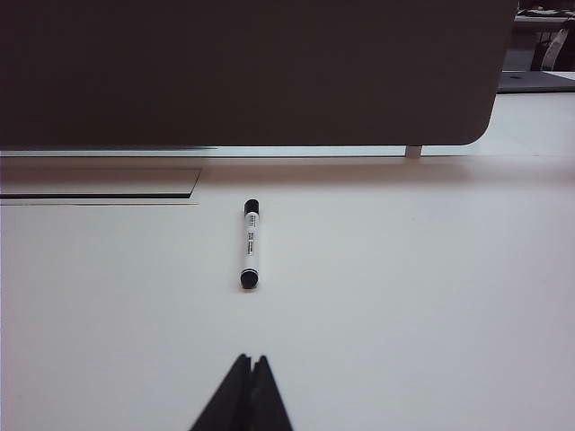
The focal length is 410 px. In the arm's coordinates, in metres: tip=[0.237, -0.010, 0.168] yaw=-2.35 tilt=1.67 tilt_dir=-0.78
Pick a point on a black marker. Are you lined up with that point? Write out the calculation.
Black marker: at (250, 243)
Spot straight below the gripper: below the image
Gap right in the image ≈ -0.035 m
Gap up in the image ≈ 0.268 m
Image right, in the arm's axes = (cos(yaw), sin(yaw)) = (cos(-2.35), sin(-2.35)) = (-0.703, -0.711)
Image up, in the arm's axes = (-sin(yaw), cos(yaw)) = (0.711, -0.703)
Move = gap right × image right + gap up × image up = -0.035 × (-0.703, -0.711) + 0.268 × (0.711, -0.703) = (0.215, -0.164) m
Target = tip + move = (0.237, -0.010) + (0.215, -0.164) = (0.452, -0.174) m
Distance to move = √(0.215² + (-0.164)²) = 0.270 m
Lined up (within 0.02 m)? 0.270 ≥ 0.02, so no
